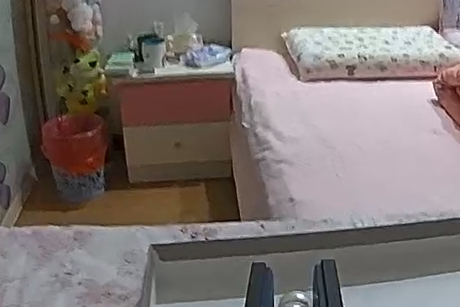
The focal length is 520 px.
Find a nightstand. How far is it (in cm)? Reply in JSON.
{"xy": [174, 111], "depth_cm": 197.6}
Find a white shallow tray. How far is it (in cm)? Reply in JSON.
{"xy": [456, 286], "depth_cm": 35.9}
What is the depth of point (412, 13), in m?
2.26
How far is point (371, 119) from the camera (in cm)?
153.7
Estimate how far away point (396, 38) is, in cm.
206.6
